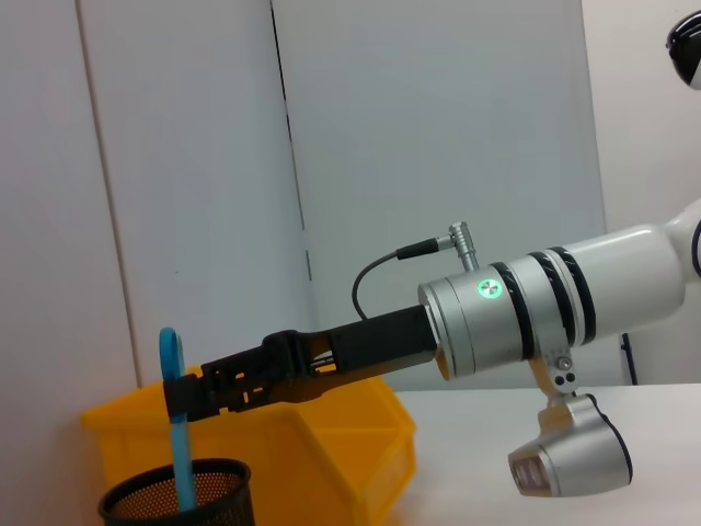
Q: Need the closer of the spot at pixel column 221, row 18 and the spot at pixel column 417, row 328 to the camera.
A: spot at pixel column 417, row 328
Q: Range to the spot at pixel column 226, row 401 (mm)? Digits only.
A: 387
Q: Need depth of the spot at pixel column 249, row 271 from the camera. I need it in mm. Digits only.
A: 788
